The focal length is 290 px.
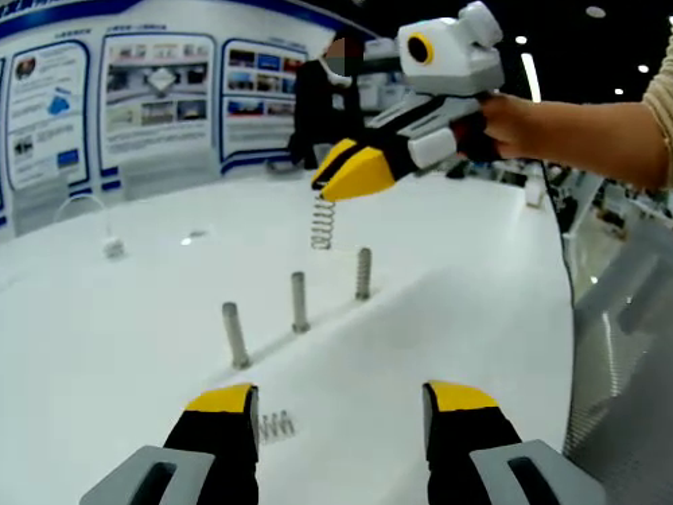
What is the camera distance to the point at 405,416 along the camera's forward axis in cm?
17.2

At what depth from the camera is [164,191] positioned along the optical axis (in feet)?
3.06

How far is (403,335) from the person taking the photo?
0.26 m

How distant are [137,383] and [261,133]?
253.8cm

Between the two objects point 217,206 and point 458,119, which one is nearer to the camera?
point 458,119

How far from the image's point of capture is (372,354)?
0.23 metres

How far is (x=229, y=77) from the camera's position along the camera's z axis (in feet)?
6.35

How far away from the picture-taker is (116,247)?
1.179ft

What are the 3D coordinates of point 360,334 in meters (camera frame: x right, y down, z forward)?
(0.022, 0.077, 0.260)

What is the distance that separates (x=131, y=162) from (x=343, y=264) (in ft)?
3.01

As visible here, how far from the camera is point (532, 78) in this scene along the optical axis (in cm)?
292.7

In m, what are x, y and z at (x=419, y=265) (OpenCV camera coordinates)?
(0.120, 0.019, 0.401)

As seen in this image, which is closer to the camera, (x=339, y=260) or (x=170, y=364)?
(x=170, y=364)

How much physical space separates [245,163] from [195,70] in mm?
955

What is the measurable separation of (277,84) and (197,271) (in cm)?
253.2

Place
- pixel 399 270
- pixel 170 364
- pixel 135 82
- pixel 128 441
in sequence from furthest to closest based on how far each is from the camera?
1. pixel 135 82
2. pixel 399 270
3. pixel 170 364
4. pixel 128 441

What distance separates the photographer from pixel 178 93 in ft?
5.51

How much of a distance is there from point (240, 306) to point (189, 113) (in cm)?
216.1

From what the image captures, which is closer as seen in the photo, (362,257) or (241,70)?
(362,257)

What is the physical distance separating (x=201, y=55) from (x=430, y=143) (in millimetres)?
2392

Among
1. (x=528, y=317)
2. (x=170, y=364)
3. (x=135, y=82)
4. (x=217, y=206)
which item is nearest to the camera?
(x=170, y=364)

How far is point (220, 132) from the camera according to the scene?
6.800 ft

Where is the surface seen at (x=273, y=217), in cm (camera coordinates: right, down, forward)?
(-13.7, -7.7, 61.0)
